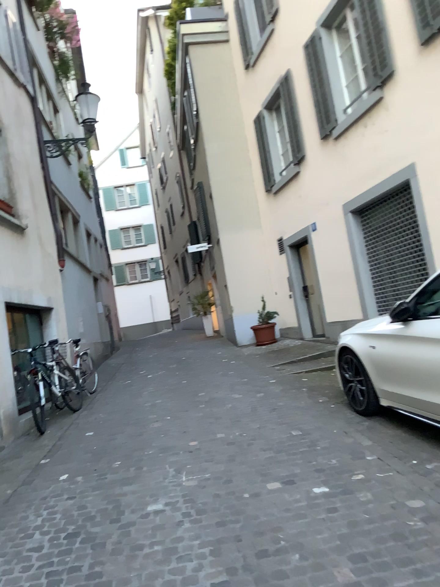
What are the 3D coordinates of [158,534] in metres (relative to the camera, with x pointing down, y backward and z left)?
(1.44, -2.83, 0.35)

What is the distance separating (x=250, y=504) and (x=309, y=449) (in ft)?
3.22

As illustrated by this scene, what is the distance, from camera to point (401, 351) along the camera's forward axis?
364 centimetres

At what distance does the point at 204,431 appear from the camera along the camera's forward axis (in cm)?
478

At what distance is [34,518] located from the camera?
3.30m

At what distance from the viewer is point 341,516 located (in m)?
2.76

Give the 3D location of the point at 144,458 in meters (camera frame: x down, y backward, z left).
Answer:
(1.48, -4.19, 0.64)

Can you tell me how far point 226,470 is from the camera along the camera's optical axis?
145 inches

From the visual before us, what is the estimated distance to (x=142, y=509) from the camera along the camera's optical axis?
3.19 meters

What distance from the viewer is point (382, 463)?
3.40 metres

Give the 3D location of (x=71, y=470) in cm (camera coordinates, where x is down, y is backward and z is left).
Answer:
(156, -414, 126)

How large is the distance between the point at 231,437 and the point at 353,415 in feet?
3.84

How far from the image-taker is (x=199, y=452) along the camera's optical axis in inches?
165

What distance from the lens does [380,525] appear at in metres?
2.61
